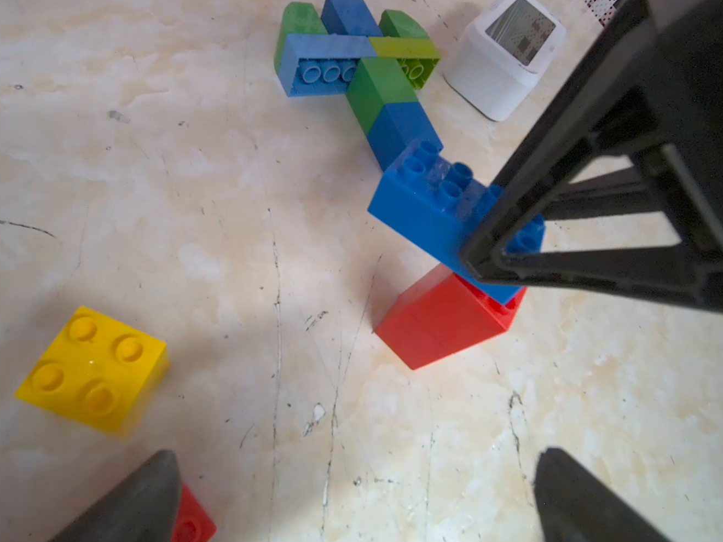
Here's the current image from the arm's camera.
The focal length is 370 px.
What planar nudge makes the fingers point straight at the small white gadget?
13.8 centimetres to the right and 10.5 centimetres up should do it.
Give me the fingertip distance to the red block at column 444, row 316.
Distance is 8.8 centimetres.
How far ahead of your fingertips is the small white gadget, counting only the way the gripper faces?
Approx. 30.9 centimetres.
